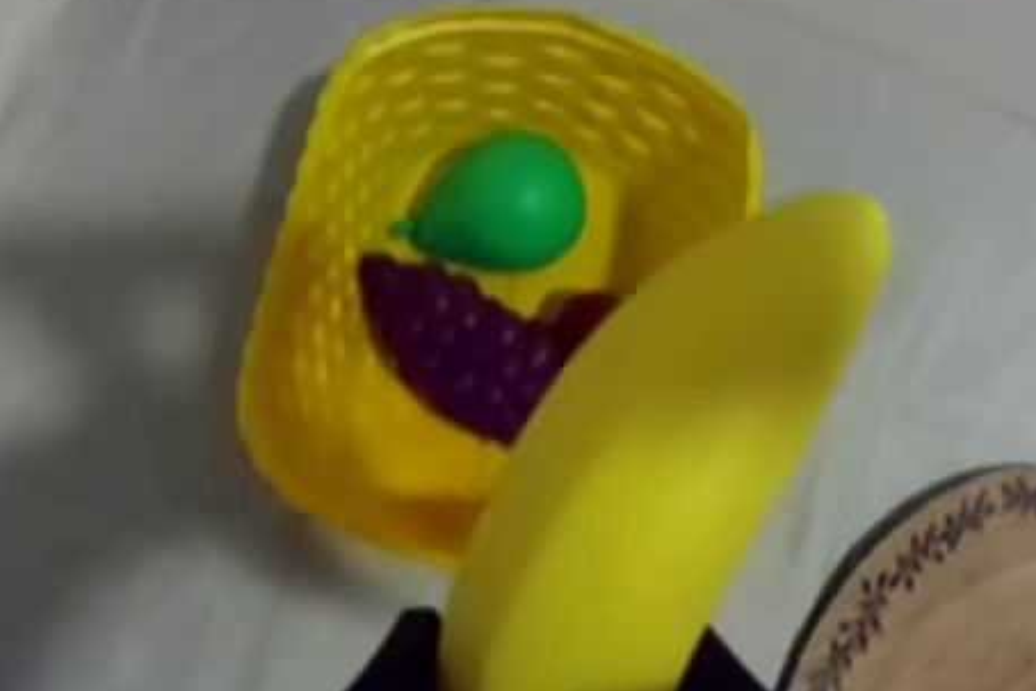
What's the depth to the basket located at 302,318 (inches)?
14.6
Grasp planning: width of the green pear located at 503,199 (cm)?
7.2
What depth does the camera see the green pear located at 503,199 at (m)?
0.414
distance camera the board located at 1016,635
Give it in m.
0.436
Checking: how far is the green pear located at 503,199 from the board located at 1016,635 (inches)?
14.8
